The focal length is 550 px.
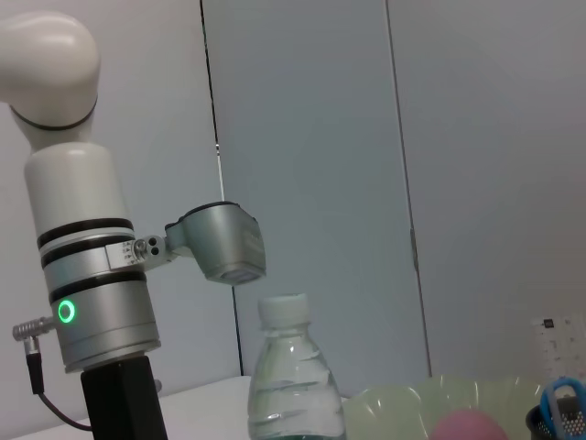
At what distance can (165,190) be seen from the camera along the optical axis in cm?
87.4

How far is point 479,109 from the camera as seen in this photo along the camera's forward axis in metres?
0.550

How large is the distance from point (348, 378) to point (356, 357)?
35 mm

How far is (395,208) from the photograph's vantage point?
2.108ft

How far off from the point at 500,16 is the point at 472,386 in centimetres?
35.8

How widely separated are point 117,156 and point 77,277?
55.4 centimetres

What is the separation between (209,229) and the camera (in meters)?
0.316

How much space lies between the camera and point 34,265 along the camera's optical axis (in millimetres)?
760

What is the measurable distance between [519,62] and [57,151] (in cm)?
40.5

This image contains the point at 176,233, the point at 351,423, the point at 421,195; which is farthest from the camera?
the point at 421,195

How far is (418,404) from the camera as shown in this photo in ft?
1.802

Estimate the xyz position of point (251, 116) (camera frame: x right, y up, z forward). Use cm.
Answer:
(-7.3, 16.0, 85.1)

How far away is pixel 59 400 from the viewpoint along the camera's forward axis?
0.766 meters

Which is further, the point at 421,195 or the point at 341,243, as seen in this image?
the point at 341,243

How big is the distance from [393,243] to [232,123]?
0.375m

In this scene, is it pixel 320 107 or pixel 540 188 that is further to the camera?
pixel 320 107

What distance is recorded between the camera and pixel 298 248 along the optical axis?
31.00 inches

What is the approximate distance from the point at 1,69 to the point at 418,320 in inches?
18.94

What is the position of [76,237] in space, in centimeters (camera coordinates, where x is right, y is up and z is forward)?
(-12.8, -1.0, 32.2)

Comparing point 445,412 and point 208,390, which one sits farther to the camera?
point 208,390

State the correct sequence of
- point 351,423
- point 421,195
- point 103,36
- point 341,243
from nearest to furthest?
point 351,423
point 421,195
point 341,243
point 103,36

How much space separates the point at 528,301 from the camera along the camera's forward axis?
0.527 metres

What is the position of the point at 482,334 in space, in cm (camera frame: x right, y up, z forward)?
(18.6, -11.5, 56.9)
